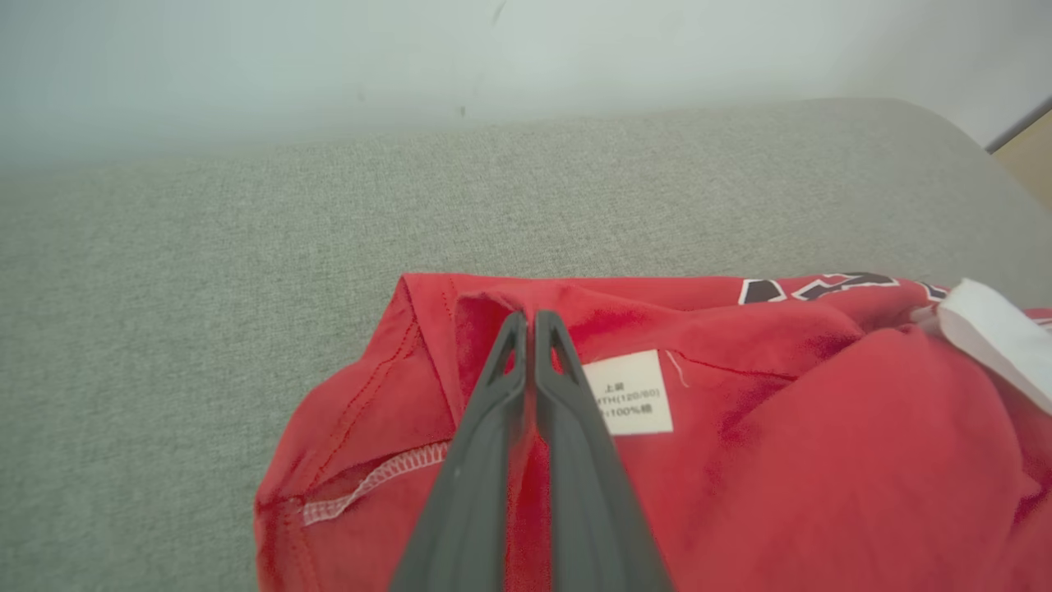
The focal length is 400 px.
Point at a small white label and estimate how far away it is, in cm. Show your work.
Position in the image: (626, 381)
Endpoints: (619, 357), (636, 433)
Span in the image = sqrt((636 - 619)**2 + (433 - 357)**2) = 78 px
Real span ~ 2.4 cm
Depth = focal length * real span / span in the image = 400 * 2.4 / 78 = 12.3 cm
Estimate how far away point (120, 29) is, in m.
0.24
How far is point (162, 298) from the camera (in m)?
0.15
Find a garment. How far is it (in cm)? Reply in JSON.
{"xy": [845, 474], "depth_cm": 11.3}
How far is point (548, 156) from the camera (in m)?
0.23
